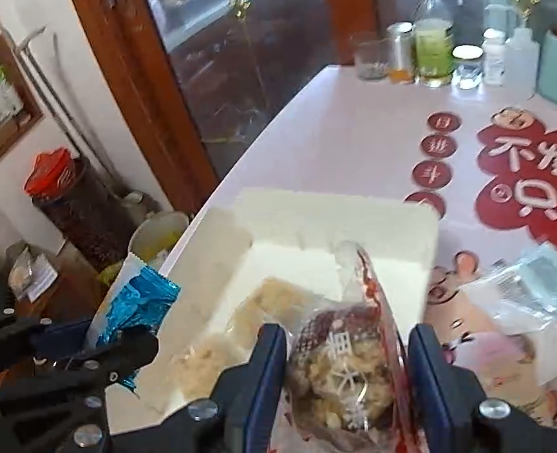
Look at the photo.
**which of pixel (x=29, y=216) and pixel (x=448, y=346) does the camera see from farther away**
pixel (x=29, y=216)

**please estimate depth for pixel (x=461, y=346)
Measure in mm. Leave out the unit.**
328

**What's the distance to pixel (x=318, y=38) from the camera position? Measure in mm. Leave out the unit.**
830

**Is the distance from the camera to pixel (x=307, y=120) smaller than the distance from the camera to pixel (x=511, y=169)?**
No

**Quick one: depth of pixel (x=47, y=344)? Measure in mm. Leave out the unit.**
172

